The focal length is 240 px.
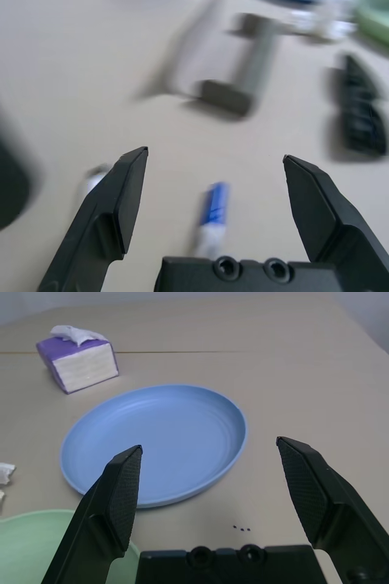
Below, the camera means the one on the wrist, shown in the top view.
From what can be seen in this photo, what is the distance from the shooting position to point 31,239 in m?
0.18

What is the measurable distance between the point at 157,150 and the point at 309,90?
190 mm

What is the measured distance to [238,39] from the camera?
32.8 cm

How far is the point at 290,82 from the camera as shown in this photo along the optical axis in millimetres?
284

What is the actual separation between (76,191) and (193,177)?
0.10 m

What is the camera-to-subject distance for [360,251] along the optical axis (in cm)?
7.3

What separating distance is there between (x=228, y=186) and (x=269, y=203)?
0.121 ft

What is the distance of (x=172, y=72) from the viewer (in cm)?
28.5

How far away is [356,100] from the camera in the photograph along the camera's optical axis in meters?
0.24

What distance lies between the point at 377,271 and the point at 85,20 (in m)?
0.41

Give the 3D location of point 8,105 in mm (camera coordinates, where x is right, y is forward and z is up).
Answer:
(-192, 245, 42)

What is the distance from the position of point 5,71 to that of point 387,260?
1.188 ft

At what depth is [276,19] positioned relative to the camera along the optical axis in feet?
1.20

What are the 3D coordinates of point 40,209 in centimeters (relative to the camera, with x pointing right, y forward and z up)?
(-12.1, 18.7, -4.9)

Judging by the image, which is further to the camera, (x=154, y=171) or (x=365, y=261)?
(x=154, y=171)

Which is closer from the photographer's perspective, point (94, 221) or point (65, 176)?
point (94, 221)

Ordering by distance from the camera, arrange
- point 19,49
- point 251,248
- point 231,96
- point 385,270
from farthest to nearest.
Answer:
point 19,49, point 231,96, point 251,248, point 385,270

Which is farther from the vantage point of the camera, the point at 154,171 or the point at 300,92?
the point at 300,92

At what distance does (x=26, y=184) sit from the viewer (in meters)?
0.17

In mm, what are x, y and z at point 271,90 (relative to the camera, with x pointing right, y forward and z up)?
(89, 275, 66)

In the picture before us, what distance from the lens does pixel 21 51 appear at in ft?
0.97

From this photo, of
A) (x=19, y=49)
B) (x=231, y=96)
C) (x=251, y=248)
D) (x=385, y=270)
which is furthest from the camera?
(x=19, y=49)

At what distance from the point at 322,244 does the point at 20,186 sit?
18.6 centimetres
